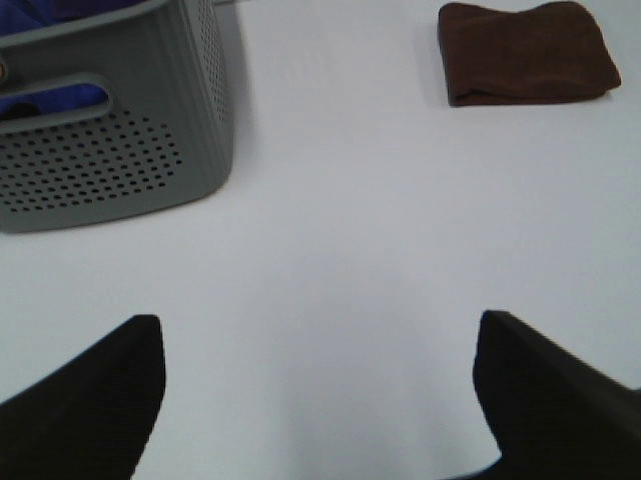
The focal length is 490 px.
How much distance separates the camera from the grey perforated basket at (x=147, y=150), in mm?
391 millimeters.

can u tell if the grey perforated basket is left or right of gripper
Left.

